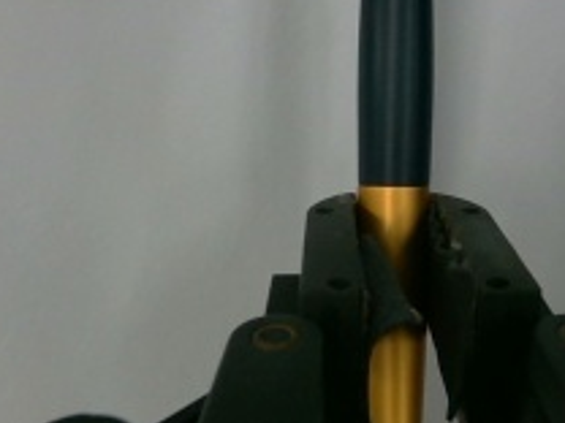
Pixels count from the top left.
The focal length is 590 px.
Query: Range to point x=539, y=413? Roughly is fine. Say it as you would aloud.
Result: Sixty-seven millimetres.
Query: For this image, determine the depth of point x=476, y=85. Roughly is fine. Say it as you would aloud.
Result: One hundred forty-one millimetres.
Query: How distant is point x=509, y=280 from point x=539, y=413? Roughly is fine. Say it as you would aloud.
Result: Sixteen millimetres.
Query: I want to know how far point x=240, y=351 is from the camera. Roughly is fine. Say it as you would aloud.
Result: Sixty-five millimetres.
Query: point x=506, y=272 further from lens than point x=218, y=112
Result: No.
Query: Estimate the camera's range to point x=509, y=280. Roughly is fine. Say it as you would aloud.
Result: Seventy-one millimetres.
